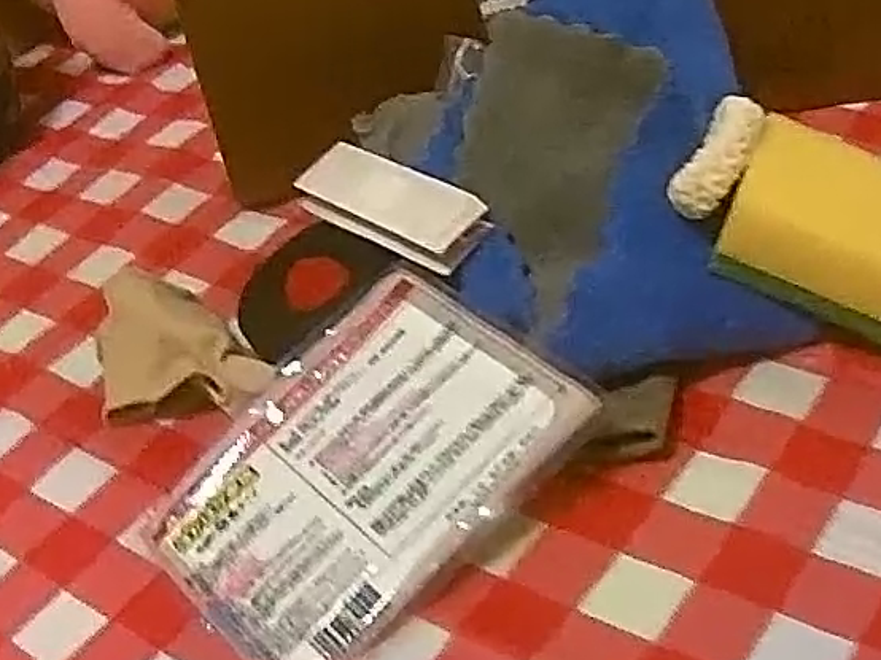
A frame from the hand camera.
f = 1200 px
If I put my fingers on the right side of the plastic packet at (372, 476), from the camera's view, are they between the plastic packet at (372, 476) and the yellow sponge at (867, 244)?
yes
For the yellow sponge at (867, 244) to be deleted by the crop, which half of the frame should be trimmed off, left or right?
right
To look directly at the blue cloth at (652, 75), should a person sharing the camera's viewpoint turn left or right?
right
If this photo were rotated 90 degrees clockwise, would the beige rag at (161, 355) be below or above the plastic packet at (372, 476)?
above
